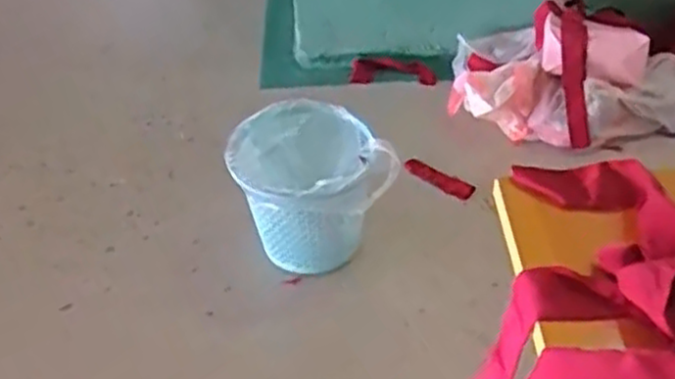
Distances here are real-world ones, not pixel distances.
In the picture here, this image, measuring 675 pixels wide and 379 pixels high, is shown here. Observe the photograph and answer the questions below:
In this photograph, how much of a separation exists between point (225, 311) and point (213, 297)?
0.042 meters

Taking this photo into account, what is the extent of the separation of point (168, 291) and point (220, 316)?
12.3cm

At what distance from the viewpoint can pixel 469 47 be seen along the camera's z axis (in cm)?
188.3

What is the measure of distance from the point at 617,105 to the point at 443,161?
382 millimetres

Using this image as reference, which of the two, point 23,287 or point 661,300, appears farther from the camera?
point 23,287

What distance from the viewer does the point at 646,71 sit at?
1.646 metres

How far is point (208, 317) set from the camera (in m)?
1.428

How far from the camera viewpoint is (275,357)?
1.349 meters

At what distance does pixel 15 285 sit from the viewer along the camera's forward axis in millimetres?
1515

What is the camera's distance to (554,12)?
167.5 cm

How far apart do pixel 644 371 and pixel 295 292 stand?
3.379ft

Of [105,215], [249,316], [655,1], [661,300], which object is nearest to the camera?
[661,300]

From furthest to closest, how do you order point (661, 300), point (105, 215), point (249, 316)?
point (105, 215)
point (249, 316)
point (661, 300)

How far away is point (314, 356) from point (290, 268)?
0.197m

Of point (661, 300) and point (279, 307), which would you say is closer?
point (661, 300)

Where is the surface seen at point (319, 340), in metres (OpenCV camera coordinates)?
(-0.031, 0.260, 1.344)

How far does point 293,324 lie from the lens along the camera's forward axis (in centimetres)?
135.6

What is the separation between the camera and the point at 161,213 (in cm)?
160.3

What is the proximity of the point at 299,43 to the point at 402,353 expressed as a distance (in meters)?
0.897

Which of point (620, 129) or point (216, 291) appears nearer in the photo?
point (216, 291)

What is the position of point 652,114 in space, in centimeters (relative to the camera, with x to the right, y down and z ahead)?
(67.2, -16.1, 169.0)

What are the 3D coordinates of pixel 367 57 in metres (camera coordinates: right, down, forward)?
(0.074, -0.324, 1.913)

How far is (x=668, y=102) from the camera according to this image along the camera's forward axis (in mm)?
1689
